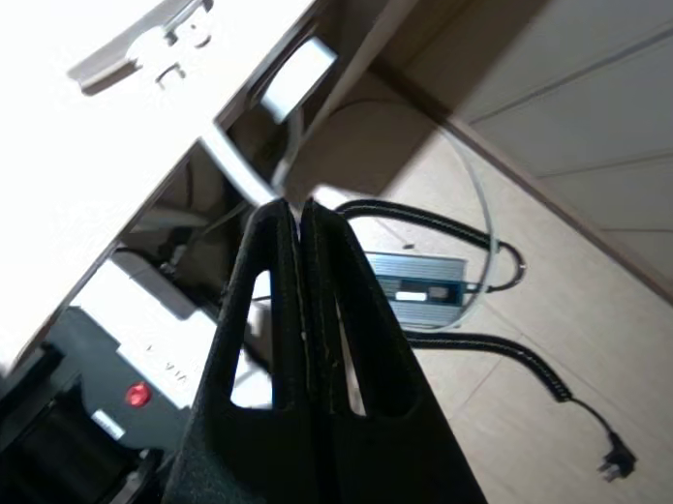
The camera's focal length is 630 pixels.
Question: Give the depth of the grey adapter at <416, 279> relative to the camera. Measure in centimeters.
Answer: 101.3

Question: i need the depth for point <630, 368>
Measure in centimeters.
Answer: 111.1

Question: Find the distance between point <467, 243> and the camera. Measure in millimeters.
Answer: 1051

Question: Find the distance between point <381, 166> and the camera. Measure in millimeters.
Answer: 1031

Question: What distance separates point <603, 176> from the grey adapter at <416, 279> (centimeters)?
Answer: 29.8

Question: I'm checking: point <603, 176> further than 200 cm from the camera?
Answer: no

